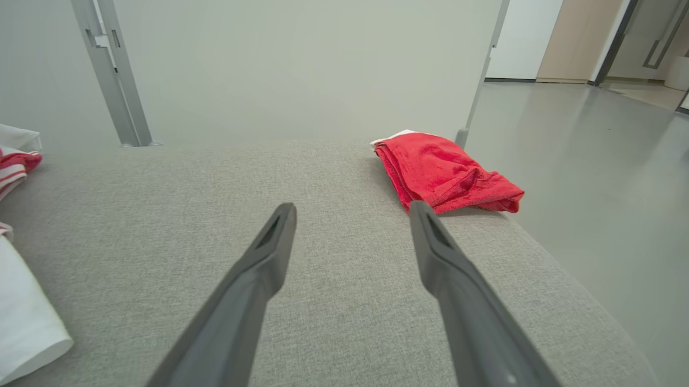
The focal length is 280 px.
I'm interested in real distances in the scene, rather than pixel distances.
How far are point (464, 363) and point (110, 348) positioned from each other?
0.723 ft

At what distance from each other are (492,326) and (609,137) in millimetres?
2426

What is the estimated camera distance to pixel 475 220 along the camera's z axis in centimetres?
33.0

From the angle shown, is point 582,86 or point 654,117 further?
point 582,86

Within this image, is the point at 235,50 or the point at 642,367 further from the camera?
the point at 235,50

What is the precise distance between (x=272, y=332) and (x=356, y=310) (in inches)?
2.46

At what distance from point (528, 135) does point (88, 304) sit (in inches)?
81.26

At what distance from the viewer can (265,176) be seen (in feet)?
1.183

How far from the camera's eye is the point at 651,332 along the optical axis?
2.224ft

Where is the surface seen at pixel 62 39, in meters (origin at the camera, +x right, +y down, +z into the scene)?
(-0.606, -0.330, 0.562)

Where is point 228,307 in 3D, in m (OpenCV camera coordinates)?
(-0.028, 0.027, 0.068)

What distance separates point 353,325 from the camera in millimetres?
209

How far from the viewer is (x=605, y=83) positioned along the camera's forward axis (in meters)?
3.133

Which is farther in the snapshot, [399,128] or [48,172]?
[399,128]

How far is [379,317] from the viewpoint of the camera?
0.709 ft

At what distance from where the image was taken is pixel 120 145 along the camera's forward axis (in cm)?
70.7

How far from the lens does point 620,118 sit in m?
2.107
